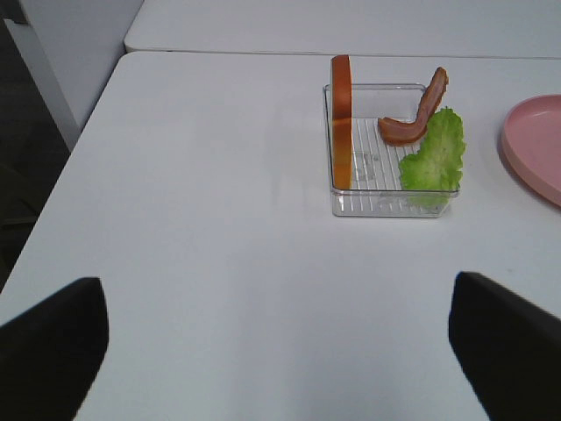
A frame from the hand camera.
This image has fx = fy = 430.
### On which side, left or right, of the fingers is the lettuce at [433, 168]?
right

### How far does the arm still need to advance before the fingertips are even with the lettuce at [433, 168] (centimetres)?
around 38.0 centimetres

